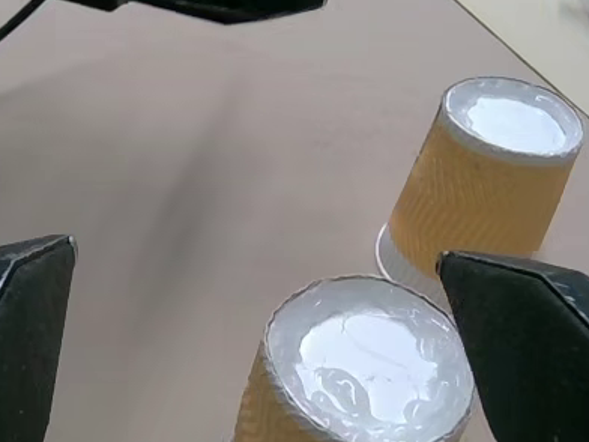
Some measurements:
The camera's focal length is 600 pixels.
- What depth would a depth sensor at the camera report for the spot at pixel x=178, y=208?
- I'd estimate 30.0 cm.
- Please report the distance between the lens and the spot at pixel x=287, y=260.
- That's 28.4 cm.
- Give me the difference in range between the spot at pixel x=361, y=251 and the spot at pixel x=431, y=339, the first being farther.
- Something like 13.3 cm.
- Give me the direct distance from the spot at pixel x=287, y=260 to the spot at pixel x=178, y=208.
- Estimated: 6.4 cm.
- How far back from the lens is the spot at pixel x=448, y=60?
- Depth: 44.2 cm.
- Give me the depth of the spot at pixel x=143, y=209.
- Roughly 29.6 cm from the viewpoint.
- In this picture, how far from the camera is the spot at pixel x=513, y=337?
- Looks like 8.6 cm.
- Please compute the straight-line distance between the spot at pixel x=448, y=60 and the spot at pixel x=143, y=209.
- 26.0 cm
